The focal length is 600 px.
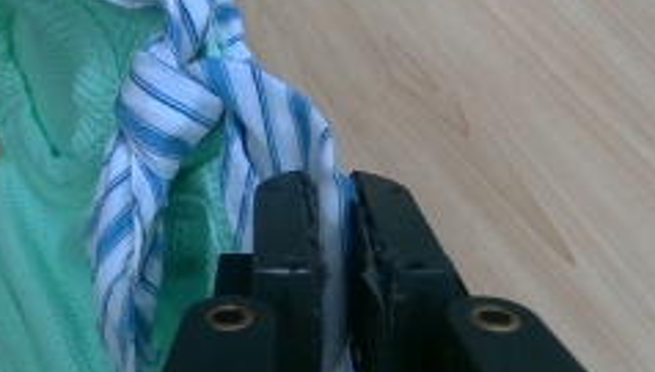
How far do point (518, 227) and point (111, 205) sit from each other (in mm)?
206

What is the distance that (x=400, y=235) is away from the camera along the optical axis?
0.278 feet

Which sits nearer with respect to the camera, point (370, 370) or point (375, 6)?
point (370, 370)

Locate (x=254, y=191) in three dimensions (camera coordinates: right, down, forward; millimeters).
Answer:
(-11, 1, 91)

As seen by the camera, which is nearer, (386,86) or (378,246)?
(378,246)

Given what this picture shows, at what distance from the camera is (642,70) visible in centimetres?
32.3

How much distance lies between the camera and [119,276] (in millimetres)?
92

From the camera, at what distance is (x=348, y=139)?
260mm

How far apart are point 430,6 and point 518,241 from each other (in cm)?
12.5

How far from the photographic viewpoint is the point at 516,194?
0.887 ft

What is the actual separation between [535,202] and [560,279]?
0.035 m

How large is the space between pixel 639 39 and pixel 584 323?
168 mm

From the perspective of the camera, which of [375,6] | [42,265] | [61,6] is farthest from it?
[375,6]

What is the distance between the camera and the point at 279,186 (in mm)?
92

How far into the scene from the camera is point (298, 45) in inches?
10.79

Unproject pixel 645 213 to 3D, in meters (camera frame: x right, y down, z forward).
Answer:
(0.143, 0.013, 0.284)

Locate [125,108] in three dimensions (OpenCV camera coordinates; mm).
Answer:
(-33, -12, 93)

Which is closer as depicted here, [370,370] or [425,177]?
[370,370]

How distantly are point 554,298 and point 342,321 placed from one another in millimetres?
185

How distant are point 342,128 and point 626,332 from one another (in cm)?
14.4

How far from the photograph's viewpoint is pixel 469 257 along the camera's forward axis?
251mm

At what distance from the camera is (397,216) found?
0.090 meters

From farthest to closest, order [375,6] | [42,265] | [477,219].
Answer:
[375,6] → [477,219] → [42,265]
